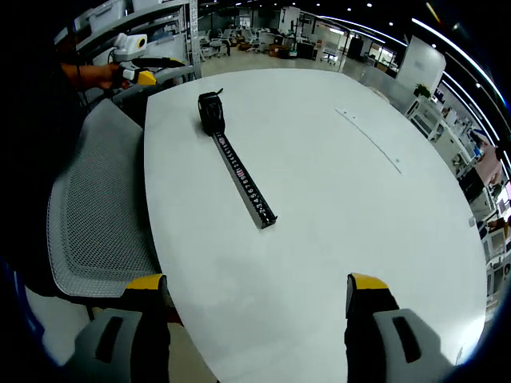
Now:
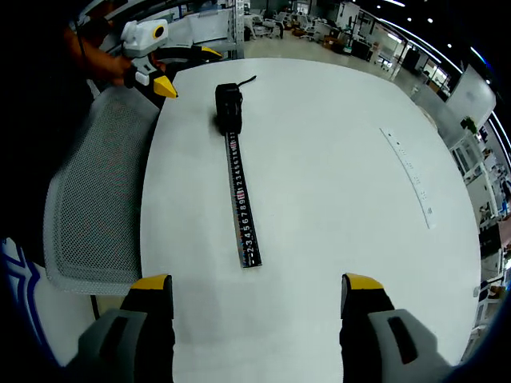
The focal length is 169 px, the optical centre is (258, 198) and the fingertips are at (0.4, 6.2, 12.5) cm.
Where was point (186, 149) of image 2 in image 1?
[180, 151]
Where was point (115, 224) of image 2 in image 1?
[121, 226]
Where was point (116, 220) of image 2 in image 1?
[122, 222]
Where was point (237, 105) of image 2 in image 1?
[220, 108]
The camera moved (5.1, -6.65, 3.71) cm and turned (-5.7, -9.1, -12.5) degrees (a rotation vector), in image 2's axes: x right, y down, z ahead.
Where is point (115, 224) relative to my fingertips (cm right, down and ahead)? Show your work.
In image 1: (121, 226)
Lens distortion: too large to triangulate
Depth by eye ≈ 20.8 cm
Right of the camera ≈ -24.1 cm
Down from the camera ≈ 4.4 cm
Offset = (right, down, depth) − fingertips = (-24.1, 4.4, 20.8) − (0.4, 6.2, 12.5) = (-24.5, -1.8, 8.3) cm
Is that point where the fingertips would close? no
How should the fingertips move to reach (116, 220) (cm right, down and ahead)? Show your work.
In image 1: (122, 222)
Lens distortion: too large to triangulate
Depth by eye ≈ 21.3 cm
Right of the camera ≈ -24.3 cm
Down from the camera ≈ 3.8 cm
Offset = (right, down, depth) − fingertips = (-24.3, 3.8, 21.3) − (0.4, 6.2, 12.5) = (-24.7, -2.4, 8.8) cm
Is that point where the fingertips would close? no
